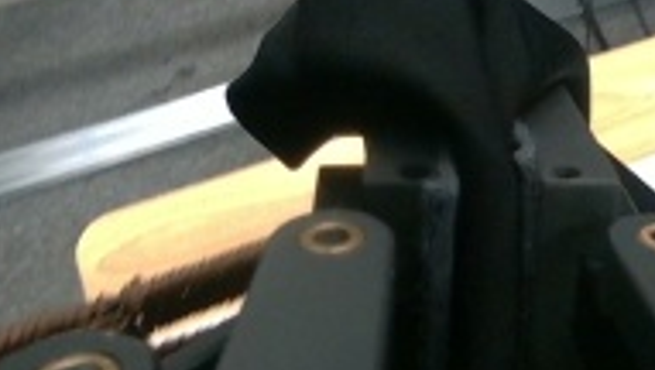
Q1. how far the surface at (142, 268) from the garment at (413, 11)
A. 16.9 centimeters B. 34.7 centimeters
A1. B

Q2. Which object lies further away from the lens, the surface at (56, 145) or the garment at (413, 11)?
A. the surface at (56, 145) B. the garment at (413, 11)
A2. A

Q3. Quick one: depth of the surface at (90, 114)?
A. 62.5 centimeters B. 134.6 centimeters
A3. B

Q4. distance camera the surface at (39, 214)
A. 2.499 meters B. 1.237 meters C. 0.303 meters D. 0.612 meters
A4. B

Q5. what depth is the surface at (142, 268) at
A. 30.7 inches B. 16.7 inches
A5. B

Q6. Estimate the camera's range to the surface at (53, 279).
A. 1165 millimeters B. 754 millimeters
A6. A

